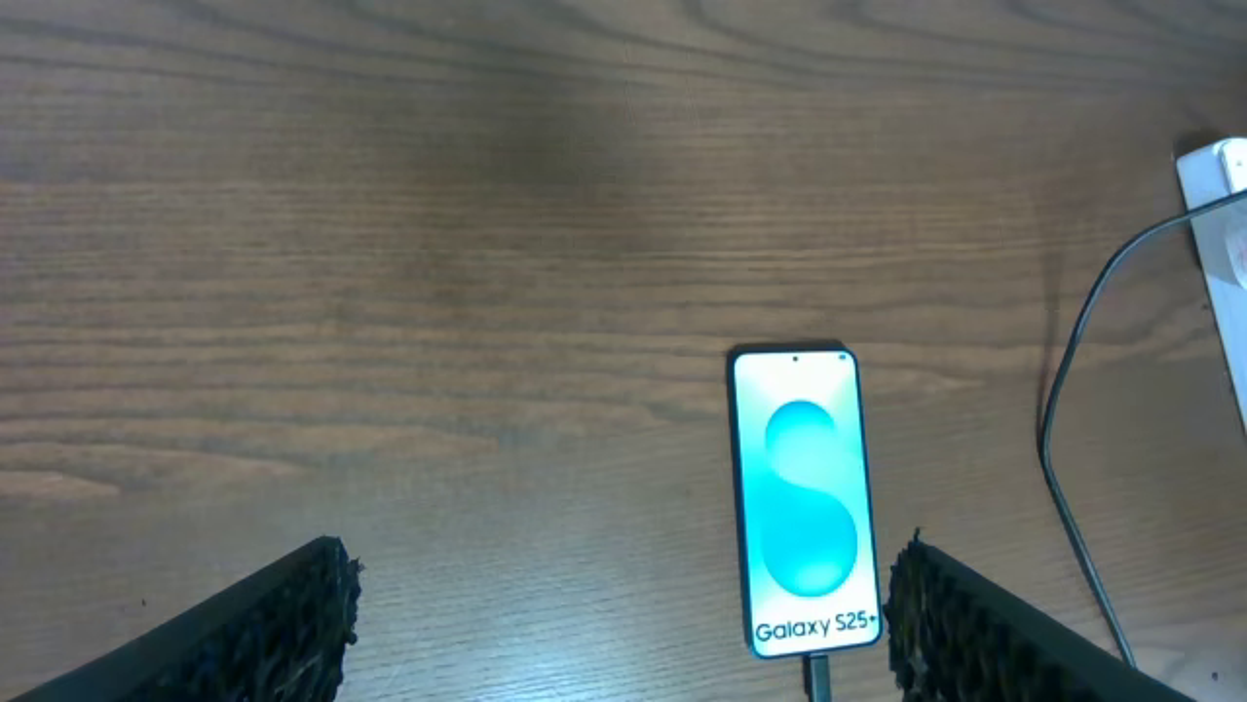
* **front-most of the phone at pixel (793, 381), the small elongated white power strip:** the phone
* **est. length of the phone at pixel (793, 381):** 159 mm
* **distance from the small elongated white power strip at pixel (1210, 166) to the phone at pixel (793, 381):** 346 mm
